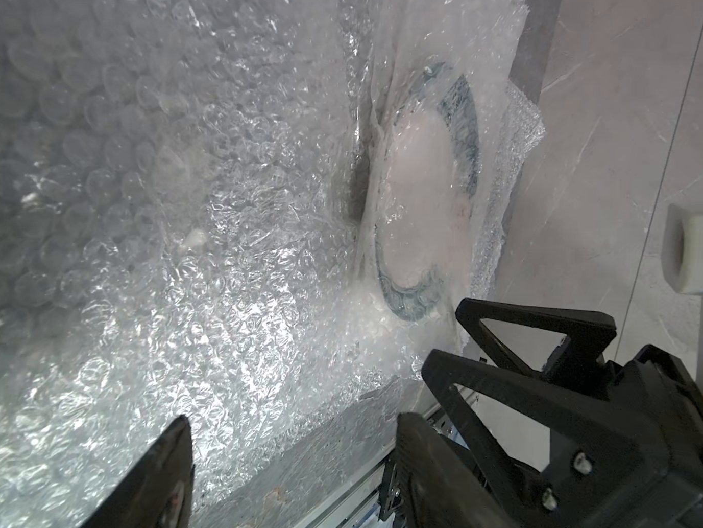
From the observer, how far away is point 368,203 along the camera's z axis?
231 millimetres

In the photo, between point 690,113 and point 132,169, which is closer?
point 132,169

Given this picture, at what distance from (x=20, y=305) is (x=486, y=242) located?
0.53m

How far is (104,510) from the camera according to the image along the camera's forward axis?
0.191ft

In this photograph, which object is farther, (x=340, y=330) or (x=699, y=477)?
(x=340, y=330)

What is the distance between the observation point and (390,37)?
0.21 metres

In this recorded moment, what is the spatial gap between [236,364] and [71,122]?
0.12 meters

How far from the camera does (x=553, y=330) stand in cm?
21.9

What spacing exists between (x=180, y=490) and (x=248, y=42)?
5.88 inches

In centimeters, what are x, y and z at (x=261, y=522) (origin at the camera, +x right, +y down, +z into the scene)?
(-5.8, 15.1, 21.4)

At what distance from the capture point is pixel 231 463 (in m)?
0.18

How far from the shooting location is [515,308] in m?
0.22

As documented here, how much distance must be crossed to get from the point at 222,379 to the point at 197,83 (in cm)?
12.2

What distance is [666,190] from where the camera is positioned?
61.1 cm

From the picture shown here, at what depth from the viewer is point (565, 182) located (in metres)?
0.68

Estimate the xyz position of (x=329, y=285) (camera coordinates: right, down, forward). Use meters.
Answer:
(-0.015, 0.012, 0.217)

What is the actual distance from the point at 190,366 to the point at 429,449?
0.344 feet

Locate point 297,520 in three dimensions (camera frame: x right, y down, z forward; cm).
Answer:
(-4.1, 17.5, 25.3)

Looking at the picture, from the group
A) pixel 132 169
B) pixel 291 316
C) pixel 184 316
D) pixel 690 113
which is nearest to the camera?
pixel 132 169

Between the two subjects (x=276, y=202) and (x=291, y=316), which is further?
(x=291, y=316)

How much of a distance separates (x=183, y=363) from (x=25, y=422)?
0.05 metres

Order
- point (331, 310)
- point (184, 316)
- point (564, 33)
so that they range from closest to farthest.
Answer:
point (184, 316)
point (331, 310)
point (564, 33)

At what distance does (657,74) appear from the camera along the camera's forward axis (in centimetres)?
61.2
